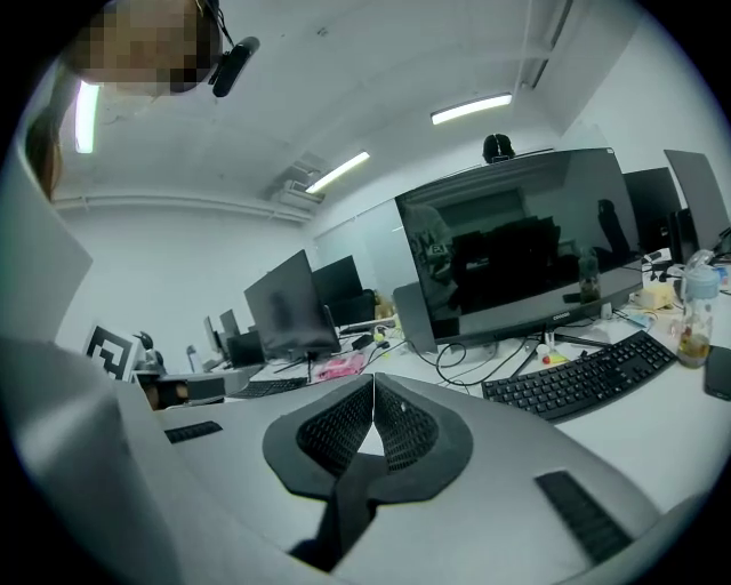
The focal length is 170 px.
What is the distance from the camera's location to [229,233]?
7.618ft

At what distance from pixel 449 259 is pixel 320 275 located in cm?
83.7

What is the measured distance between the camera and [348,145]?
2.584 meters

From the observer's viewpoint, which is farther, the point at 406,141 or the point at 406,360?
the point at 406,141

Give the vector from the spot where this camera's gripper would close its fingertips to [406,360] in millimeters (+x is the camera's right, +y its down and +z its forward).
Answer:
(120, 179, 457)

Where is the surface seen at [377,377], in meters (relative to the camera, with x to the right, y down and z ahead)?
(0.003, 0.051, 0.097)

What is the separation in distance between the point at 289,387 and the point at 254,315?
0.525 m

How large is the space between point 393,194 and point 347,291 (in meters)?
2.496

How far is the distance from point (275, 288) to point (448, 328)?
652mm

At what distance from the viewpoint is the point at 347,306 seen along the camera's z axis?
1.006 meters

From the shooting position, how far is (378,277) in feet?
10.222

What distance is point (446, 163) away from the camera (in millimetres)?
2288

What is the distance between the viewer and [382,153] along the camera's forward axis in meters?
2.623

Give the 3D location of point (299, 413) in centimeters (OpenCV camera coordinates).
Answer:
(-3.1, 5.0, 6.1)

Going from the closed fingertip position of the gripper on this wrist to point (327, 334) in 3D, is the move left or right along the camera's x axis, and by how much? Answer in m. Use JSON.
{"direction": "left", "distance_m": 0.150}

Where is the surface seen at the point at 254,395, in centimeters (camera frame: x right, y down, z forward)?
(-45.5, 39.5, 52.6)

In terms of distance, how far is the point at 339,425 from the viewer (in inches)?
2.81

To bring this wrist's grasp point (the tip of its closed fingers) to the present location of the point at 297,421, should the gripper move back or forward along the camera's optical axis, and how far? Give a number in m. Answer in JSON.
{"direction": "back", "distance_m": 0.051}

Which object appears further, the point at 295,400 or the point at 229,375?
the point at 229,375

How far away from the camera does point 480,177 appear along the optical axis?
0.285 meters

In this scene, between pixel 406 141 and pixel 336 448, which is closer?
pixel 336 448

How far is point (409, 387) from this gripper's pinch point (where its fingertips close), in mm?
34

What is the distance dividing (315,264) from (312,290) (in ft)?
10.761

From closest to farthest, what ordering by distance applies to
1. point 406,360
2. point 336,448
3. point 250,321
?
point 336,448
point 406,360
point 250,321

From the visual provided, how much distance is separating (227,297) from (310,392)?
119.20 inches

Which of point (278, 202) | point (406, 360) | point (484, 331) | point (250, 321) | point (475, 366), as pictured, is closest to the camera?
point (484, 331)

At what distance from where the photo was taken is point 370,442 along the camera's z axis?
0.885 feet
